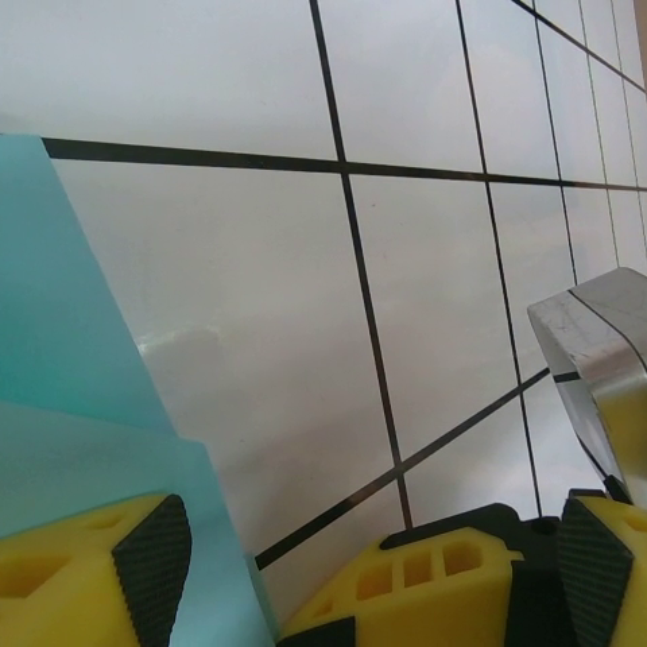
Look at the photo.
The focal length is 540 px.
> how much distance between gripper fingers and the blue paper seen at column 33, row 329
about 6.9 centimetres
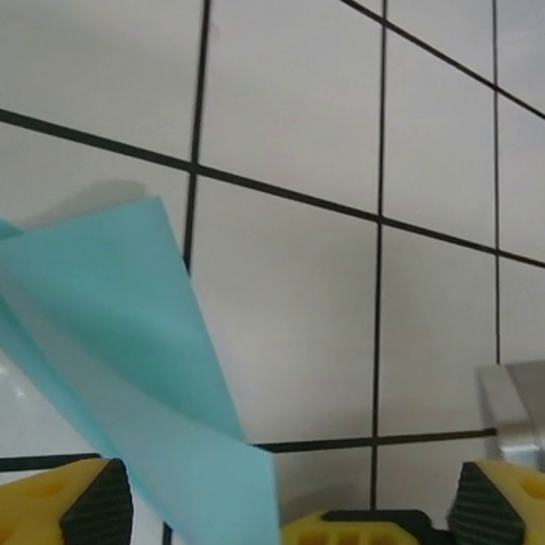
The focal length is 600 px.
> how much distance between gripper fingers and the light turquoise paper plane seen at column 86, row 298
about 11.4 centimetres
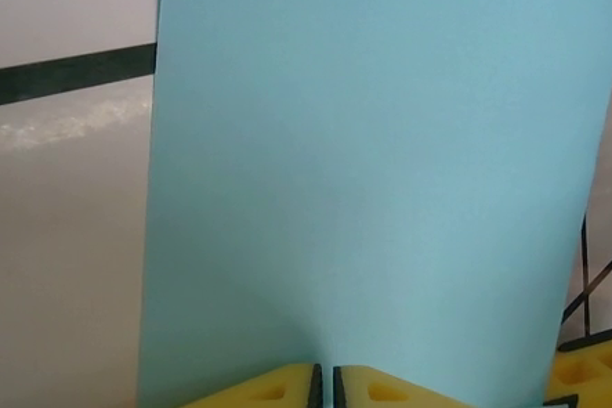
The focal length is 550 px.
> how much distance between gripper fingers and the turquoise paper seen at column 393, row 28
about 6.4 centimetres
